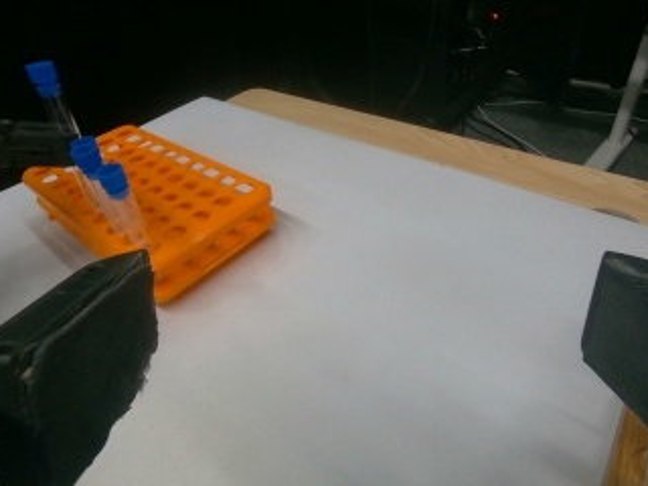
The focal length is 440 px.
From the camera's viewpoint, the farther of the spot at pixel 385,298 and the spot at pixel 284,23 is the spot at pixel 284,23.
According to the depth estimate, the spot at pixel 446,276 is 320 millimeters from the camera.
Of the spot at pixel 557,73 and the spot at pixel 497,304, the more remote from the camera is the spot at pixel 557,73.
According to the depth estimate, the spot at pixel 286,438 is 242 millimeters from the camera.
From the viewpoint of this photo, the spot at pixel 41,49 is 944 millimeters away.
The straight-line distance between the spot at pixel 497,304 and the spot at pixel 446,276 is 41 millimeters.
